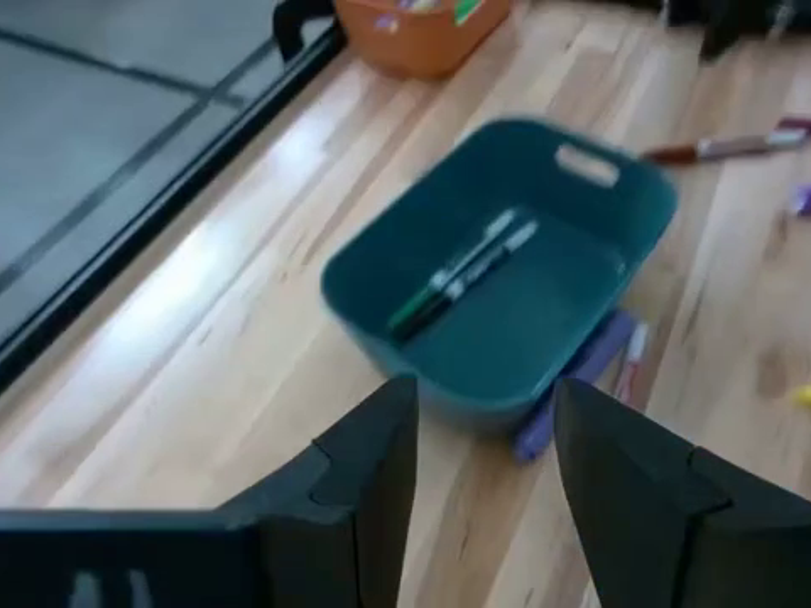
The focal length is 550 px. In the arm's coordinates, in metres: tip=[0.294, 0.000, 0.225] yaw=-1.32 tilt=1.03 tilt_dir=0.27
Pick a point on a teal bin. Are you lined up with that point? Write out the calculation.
Teal bin: pixel (502, 277)
Going straight down, the gripper lands: below the image
Gap right in the image ~ 0.024 m
Gap up in the image ~ 0.214 m
Image right, in the arm's axes = (cos(yaw), sin(yaw)) = (cos(-1.32), sin(-1.32)) = (0.248, -0.969)
Image up, in the arm's axes = (-sin(yaw), cos(yaw)) = (0.969, 0.248)
Move = gap right * image right + gap up * image up = 0.024 * (0.248, -0.969) + 0.214 * (0.969, 0.248) = (0.213, 0.030) m
Goal = tip + move = (0.294, 0.000) + (0.213, 0.030) = (0.507, 0.030) m
Distance to move = sqrt(0.213**2 + 0.030**2) = 0.215 m
Lined up (within 0.02 m)? 0.215 >= 0.02, so no
